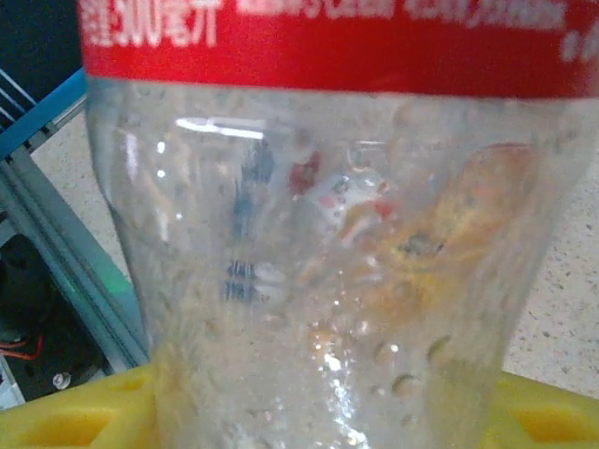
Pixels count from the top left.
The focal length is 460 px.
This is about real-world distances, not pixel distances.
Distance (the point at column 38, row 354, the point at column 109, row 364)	6.7 cm
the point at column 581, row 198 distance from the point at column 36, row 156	58.5 cm
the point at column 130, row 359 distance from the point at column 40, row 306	9.5 cm
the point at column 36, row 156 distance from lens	56.2 cm
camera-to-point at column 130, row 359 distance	39.7 cm
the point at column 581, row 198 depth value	35.0 cm
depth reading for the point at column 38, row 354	40.6 cm
